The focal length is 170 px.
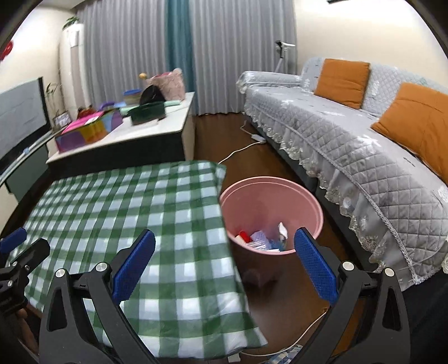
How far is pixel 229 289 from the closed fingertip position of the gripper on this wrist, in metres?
0.134

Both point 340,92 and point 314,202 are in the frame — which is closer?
point 314,202

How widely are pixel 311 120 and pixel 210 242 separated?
65.3 centimetres

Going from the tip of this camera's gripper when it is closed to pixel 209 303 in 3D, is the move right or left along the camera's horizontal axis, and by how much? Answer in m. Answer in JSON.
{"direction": "left", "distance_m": 0.020}

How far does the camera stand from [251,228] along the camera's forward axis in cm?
55.9

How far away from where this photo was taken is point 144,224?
1.007ft

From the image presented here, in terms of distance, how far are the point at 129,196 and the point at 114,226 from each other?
99 mm

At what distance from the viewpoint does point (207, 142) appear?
141.4 centimetres

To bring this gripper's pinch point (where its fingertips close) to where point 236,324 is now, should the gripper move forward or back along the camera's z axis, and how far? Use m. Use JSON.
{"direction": "forward", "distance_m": 0.035}

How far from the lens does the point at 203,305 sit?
186mm

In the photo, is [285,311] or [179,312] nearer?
[179,312]

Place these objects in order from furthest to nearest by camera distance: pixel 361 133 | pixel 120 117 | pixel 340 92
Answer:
pixel 340 92 → pixel 120 117 → pixel 361 133

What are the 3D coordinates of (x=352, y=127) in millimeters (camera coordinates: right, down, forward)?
(461, -203, 463)

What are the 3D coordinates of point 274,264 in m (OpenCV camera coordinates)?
(0.105, 0.165, 0.318)

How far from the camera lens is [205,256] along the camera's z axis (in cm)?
25.3

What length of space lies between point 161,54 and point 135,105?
1455mm

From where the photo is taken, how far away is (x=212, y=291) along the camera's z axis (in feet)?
0.670

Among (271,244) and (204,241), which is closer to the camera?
(204,241)

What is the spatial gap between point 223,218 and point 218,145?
107.7 centimetres

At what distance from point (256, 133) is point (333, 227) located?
1141mm

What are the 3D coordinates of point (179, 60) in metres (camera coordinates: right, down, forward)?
(-0.540, -1.497, 1.632)

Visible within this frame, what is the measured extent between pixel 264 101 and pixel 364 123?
0.764 meters

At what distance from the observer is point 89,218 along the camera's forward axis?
314 mm

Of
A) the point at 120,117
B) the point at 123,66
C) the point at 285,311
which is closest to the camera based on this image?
the point at 285,311

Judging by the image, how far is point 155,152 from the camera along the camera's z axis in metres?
0.468

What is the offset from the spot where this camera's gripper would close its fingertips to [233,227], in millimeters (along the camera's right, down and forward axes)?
(30, 93, 378)

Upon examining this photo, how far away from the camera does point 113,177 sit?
45.5 cm
